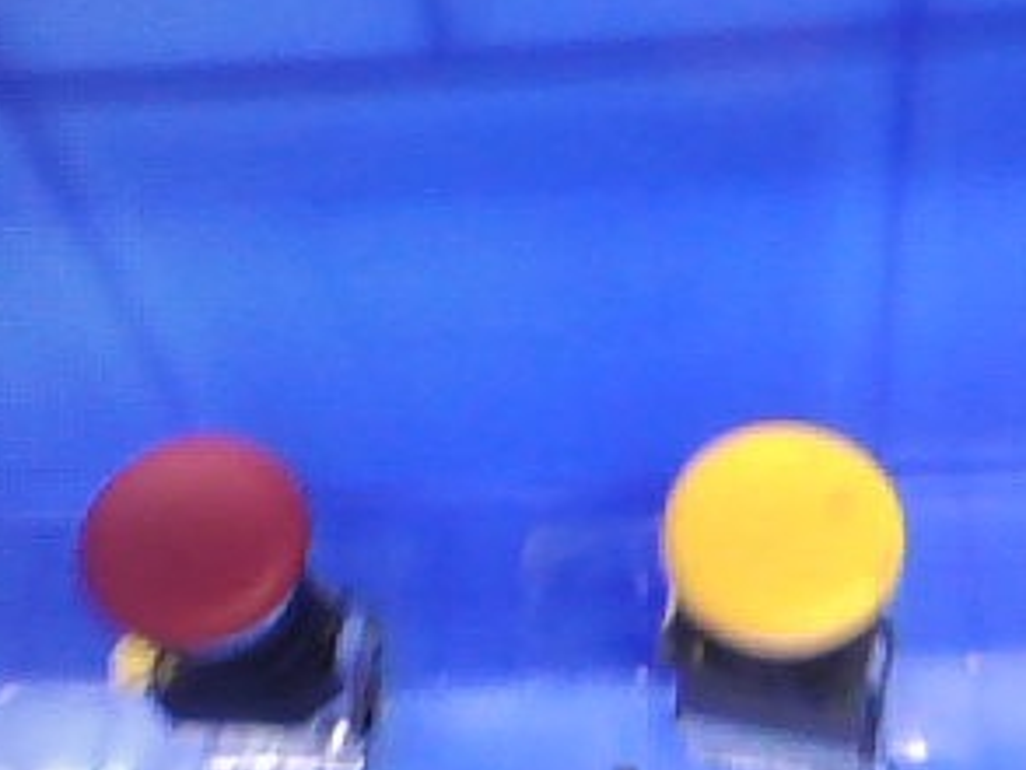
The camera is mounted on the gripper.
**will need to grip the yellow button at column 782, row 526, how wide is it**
3.7 centimetres

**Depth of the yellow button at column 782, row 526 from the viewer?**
26.3 centimetres

